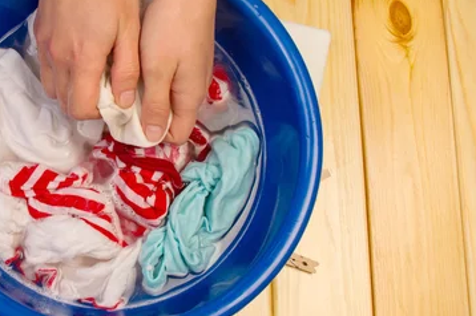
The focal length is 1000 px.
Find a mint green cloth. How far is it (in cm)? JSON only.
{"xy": [202, 210], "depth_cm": 91.8}
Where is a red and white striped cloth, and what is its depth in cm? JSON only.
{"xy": [67, 198], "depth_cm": 91.4}
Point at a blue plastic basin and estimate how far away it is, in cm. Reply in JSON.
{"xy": [189, 298], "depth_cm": 89.1}
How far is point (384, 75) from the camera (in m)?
1.014
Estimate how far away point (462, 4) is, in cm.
103.3
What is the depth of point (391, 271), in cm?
98.8
